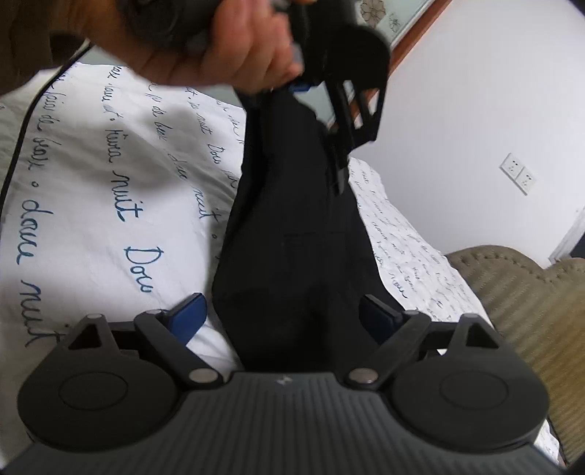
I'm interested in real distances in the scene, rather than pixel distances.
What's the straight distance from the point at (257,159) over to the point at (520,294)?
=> 1122 mm.
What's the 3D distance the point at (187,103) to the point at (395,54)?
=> 1264 mm.
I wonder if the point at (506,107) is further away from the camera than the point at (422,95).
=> No.
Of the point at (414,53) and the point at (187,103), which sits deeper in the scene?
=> The point at (414,53).
